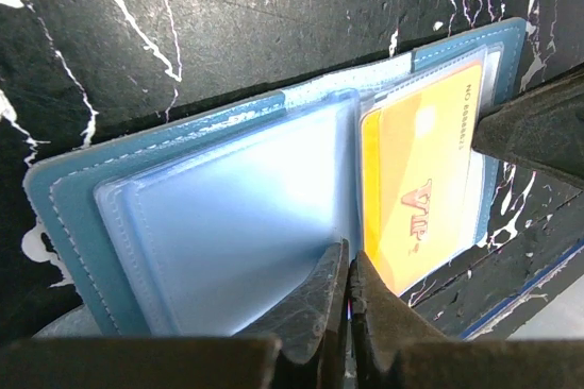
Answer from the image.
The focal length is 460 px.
> Assuming the wallet seen at (195, 212) stays put, should the orange credit card seen at (417, 129) be carried down or up in the picture to reach it?
(A) down
(B) up
A
> Does the wallet seen at (195, 212) have to move left or right to be centred horizontally in the picture?
(A) left
(B) right
B
> To end up at the wallet seen at (195, 212), should the orange credit card seen at (417, 129) be nudged left or right?
(A) left
(B) right
A
